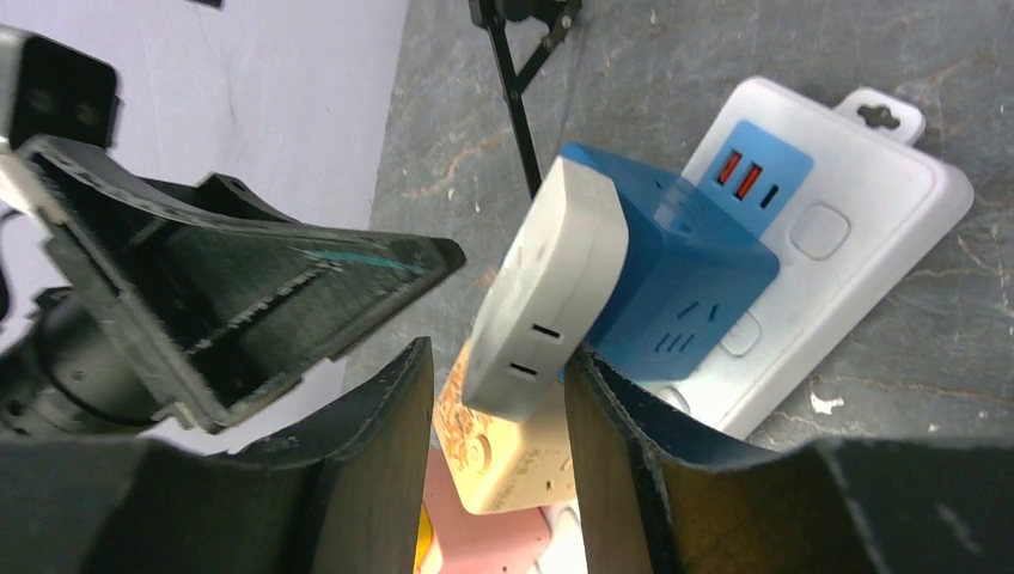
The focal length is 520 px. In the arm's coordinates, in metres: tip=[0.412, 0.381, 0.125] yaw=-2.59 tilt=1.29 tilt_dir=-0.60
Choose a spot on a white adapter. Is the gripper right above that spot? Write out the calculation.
White adapter: at (550, 289)
Where the gripper would land: (498, 346)
Gap right in the image ≈ 0.036 m
Gap up in the image ≈ 0.011 m
Image right, in the arm's axes = (cos(yaw), sin(yaw)) = (cos(-2.59), sin(-2.59)) = (-0.852, -0.524)
Image up, in the arm's axes = (-sin(yaw), cos(yaw)) = (0.524, -0.852)
Move = gap right * image right + gap up * image up = 0.036 * (-0.852, -0.524) + 0.011 * (0.524, -0.852) = (-0.025, -0.028) m
Goal = tip + move = (0.412, 0.381) + (-0.025, -0.028) = (0.387, 0.353) m
Distance to move = sqrt((-0.025)^2 + (-0.028)^2) = 0.038 m
Lined up (within 0.02 m)? 0.038 >= 0.02, so no
